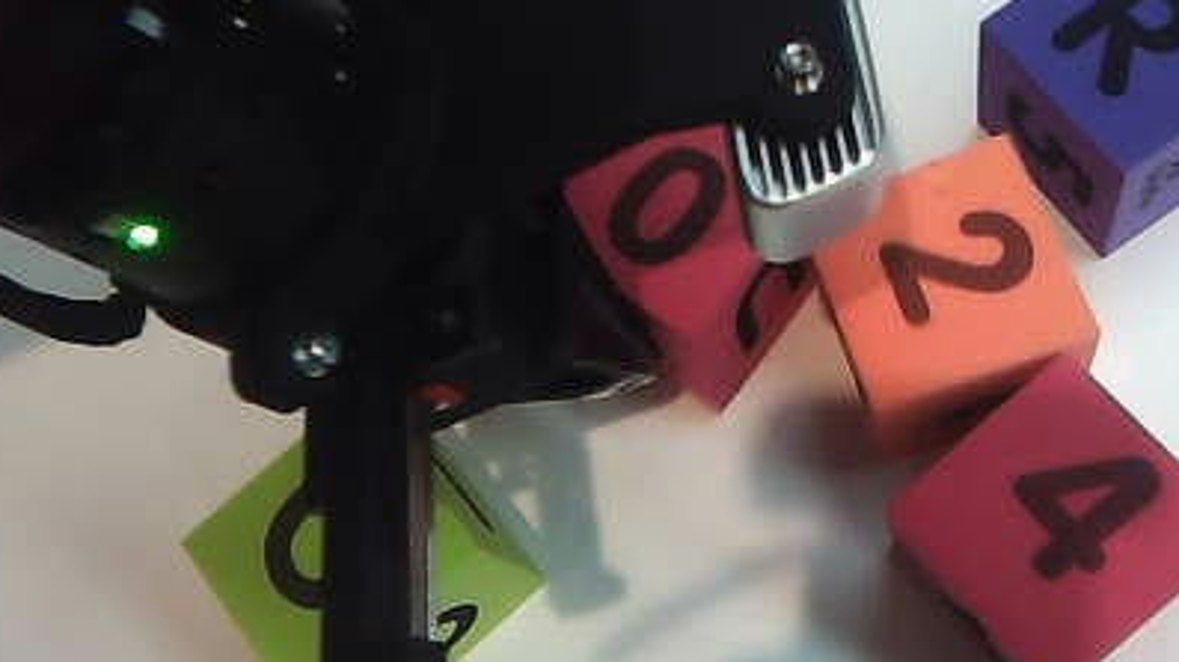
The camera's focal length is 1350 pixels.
Query: I'm curious how wide the red cube at pixel (x=1055, y=523) is.
Result: Roughly 52 millimeters
